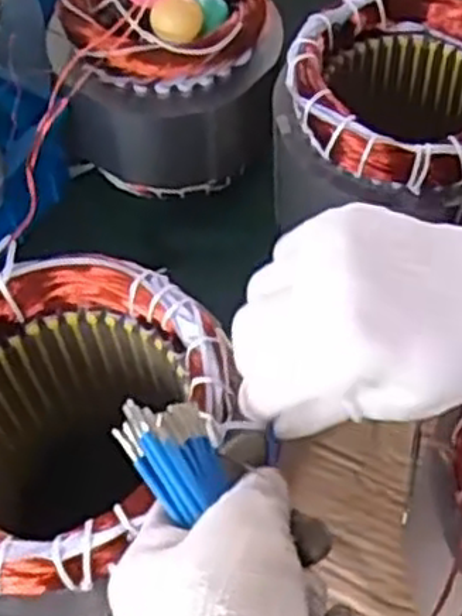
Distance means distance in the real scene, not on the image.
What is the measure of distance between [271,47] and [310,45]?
0.088 meters

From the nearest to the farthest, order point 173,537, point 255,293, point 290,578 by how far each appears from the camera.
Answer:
1. point 290,578
2. point 173,537
3. point 255,293

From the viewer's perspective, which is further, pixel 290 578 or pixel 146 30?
pixel 146 30

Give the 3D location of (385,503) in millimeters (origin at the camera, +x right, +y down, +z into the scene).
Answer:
(88, 110, 518)

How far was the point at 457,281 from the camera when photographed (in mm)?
310

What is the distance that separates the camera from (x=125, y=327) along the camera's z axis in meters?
0.434

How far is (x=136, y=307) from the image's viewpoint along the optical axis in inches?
16.35

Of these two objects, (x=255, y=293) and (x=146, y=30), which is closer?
(x=255, y=293)

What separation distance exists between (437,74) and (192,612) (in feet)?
1.287

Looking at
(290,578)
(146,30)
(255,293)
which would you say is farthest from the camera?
(146,30)

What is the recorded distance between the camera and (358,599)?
49.0 centimetres

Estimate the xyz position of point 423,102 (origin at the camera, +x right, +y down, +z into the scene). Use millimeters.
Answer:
(124, -132, 557)

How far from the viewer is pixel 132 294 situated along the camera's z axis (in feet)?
1.343

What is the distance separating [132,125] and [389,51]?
0.168 m

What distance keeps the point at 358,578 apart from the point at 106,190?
31.1 cm

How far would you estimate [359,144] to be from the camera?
44.7cm

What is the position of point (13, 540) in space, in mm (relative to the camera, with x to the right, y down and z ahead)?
(-79, 84, 355)

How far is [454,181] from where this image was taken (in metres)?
0.452

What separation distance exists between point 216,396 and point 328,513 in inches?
6.72

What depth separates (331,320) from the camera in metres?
0.307

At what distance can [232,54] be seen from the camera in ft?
1.789

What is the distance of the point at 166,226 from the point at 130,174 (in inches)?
1.89

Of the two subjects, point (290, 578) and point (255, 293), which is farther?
point (255, 293)
